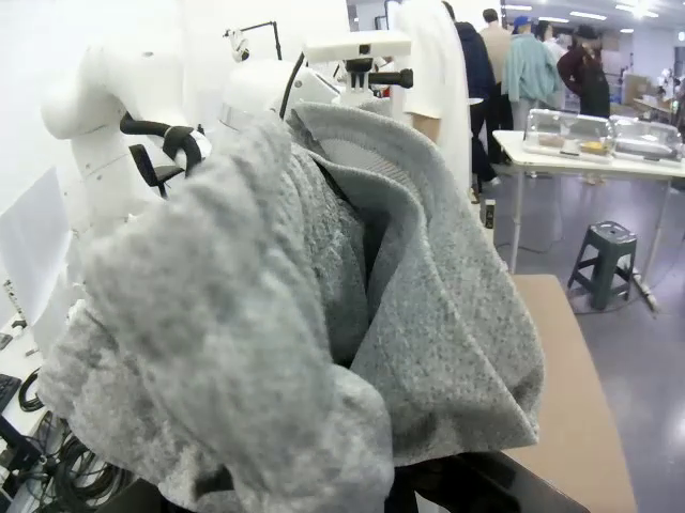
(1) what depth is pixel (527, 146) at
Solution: 165.0 centimetres
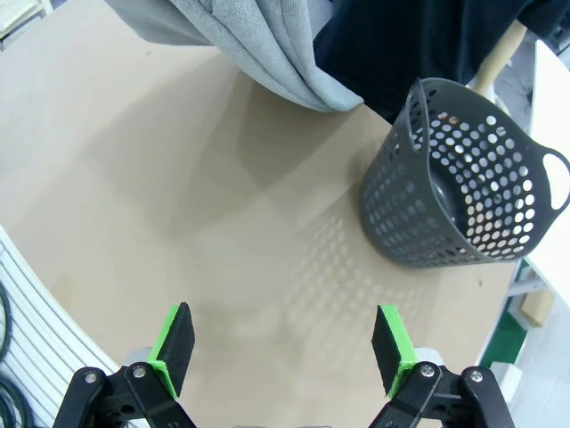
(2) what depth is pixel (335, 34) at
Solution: 50.4 centimetres
